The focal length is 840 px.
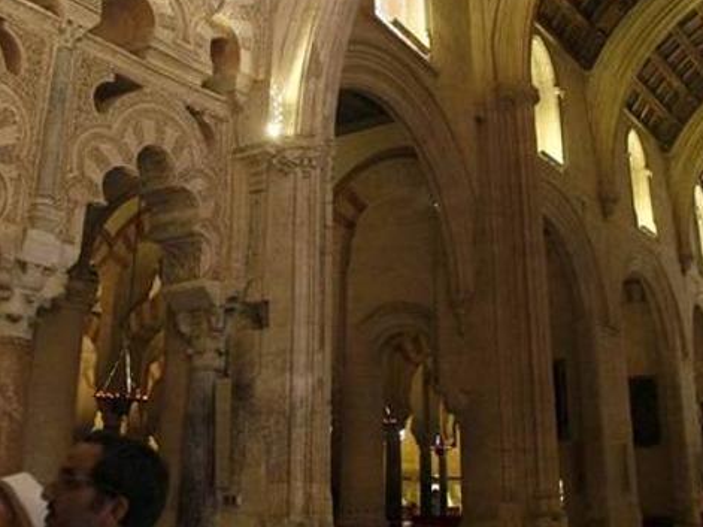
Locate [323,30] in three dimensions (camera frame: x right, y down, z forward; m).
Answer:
(-0.25, -2.07, 7.39)

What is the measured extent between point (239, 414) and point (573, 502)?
10.2 m

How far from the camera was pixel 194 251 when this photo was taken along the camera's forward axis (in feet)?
21.4

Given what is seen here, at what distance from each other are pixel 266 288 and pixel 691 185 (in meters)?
17.6

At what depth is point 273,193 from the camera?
22.6 ft

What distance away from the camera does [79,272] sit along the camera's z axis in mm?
8690

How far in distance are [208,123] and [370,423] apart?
26.8 feet

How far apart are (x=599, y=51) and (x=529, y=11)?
16.8ft

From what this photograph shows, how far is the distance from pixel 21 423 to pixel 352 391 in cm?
931

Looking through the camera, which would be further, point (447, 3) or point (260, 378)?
point (447, 3)

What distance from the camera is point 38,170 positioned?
541 centimetres

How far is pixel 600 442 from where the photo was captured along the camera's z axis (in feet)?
49.0

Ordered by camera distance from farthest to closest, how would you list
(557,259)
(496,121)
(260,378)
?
(557,259), (496,121), (260,378)

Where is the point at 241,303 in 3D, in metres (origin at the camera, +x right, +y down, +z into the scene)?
(-0.88, 0.32, 6.65)

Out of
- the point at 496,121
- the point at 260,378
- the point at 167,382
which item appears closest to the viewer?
the point at 260,378

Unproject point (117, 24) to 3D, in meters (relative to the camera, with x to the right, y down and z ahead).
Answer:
(-1.90, -1.94, 6.74)

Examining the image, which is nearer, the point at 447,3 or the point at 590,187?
the point at 447,3

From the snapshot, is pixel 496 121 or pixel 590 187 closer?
pixel 496 121

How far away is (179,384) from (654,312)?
14090mm

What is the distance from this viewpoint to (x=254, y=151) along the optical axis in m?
6.90

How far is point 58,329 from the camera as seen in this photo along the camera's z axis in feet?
27.5

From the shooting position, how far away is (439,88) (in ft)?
39.1

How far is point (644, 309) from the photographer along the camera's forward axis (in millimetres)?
19259
